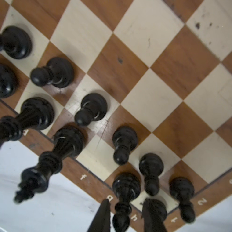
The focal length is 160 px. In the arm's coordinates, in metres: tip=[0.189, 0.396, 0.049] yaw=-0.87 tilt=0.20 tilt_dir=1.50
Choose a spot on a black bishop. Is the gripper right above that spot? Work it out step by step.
Black bishop: at (126, 184)
Going straight down, the gripper lands at: (123, 207)
Error right in the picture: about 0.001 m
Error up in the picture: about 0.006 m
Picture right, in the arm's axes = (cos(yaw), sin(yaw)) = (cos(-0.87), sin(-0.87)) = (0.645, -0.764)
Picture up, in the arm's axes = (-sin(yaw), cos(yaw)) = (0.764, 0.645)
Move = error right * picture right + error up * picture up = 0.001 * (0.645, -0.764) + 0.006 * (0.764, 0.645) = (0.005, 0.003) m
Target = tip + move = (0.189, 0.396) + (0.005, 0.003) = (0.194, 0.399) m
Length of the move = sqrt(0.005^2 + 0.003^2) = 0.006 m
Lined up (within 0.02 m)? 0.006 < 0.02, so yes
